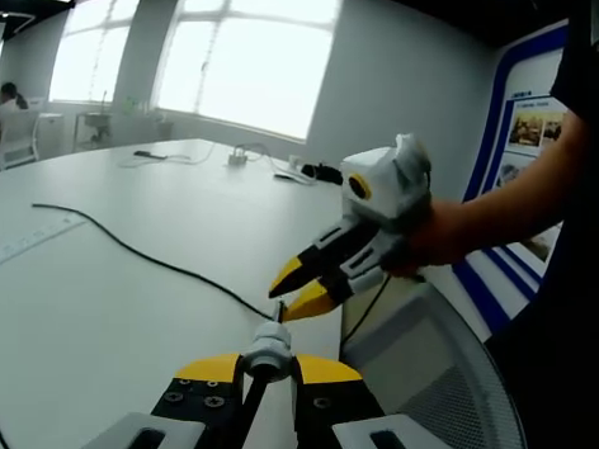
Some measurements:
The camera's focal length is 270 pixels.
- Distance from camera: which is greater, the spot at pixel (281, 382) or the spot at pixel (288, 425)?
a) the spot at pixel (288, 425)
b) the spot at pixel (281, 382)
- b
- Quick one: depth of the spot at pixel (117, 50)?
a) 4.545 meters
b) 2.346 meters
c) 8.805 meters
- b
- Which of the spot at pixel (50, 256) and the spot at pixel (319, 81) is the camera farther from?
a) the spot at pixel (319, 81)
b) the spot at pixel (50, 256)
- a
- what depth is the spot at pixel (171, 340) at
a) 0.296 meters
b) 0.551 meters
- a
